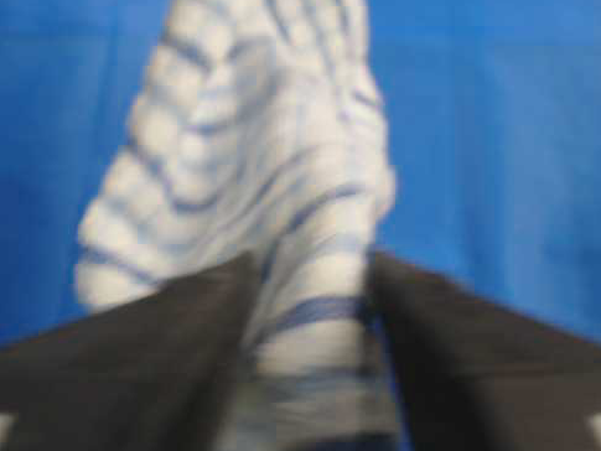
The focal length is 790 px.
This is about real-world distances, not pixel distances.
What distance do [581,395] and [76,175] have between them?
0.558m

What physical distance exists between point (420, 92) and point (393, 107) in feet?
0.092

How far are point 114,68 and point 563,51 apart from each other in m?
0.379

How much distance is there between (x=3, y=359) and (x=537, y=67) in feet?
2.059

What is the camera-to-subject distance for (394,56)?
66.7cm

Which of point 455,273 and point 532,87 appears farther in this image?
point 532,87

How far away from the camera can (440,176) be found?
0.607 metres

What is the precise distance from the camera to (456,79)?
25.78 inches

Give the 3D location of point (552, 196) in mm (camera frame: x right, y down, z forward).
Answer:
(191, -22, 599)

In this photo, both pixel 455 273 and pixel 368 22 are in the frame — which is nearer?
pixel 455 273

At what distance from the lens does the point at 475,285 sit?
0.137 m

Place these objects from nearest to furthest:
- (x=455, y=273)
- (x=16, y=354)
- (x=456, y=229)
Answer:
1. (x=16, y=354)
2. (x=455, y=273)
3. (x=456, y=229)

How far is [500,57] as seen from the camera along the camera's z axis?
0.666m

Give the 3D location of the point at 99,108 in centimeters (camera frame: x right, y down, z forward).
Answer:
(-16.3, -9.5, 64.0)

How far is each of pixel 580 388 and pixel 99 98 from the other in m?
0.599

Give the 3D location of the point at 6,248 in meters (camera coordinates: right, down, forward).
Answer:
(-0.215, 0.017, 0.577)

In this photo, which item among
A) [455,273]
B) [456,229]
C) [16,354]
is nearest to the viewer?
[16,354]

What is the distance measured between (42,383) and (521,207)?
1.751 ft

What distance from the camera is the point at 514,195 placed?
599mm

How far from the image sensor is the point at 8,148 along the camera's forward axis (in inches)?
24.46

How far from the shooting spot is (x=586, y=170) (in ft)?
2.004

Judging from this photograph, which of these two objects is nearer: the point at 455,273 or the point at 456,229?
the point at 455,273

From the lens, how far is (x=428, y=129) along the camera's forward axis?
2.065 feet
